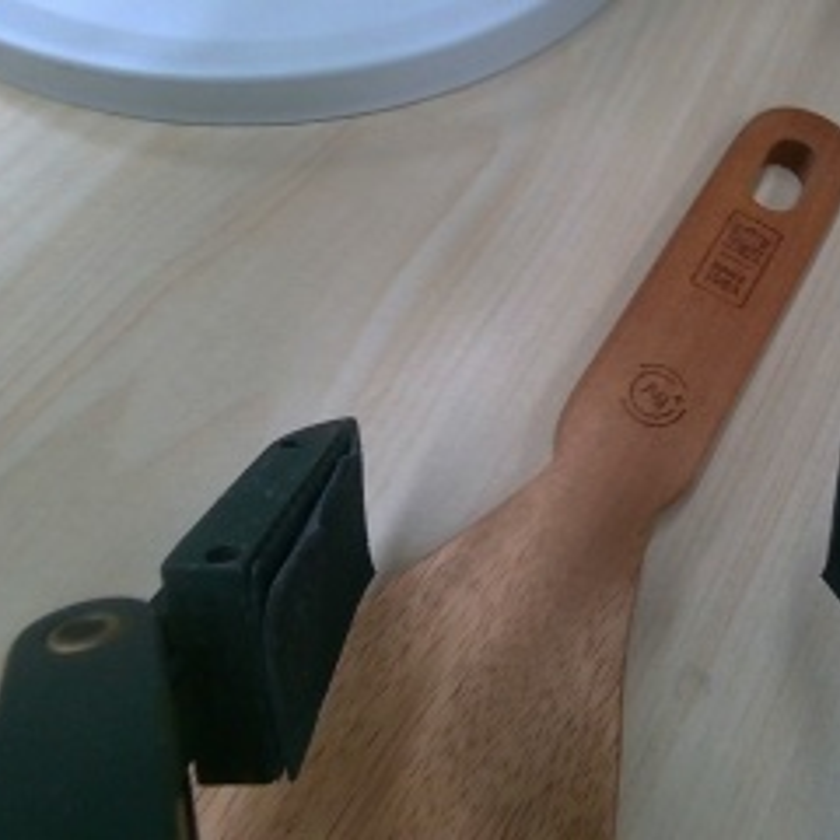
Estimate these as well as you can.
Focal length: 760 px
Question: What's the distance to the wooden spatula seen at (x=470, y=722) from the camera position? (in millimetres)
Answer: ~113 millimetres

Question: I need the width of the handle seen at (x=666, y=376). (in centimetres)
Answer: ~2.4 centimetres

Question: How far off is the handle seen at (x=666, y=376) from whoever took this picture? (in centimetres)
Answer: ~13.3 centimetres

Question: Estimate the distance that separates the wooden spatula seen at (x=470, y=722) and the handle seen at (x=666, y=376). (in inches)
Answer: ~2.6 inches

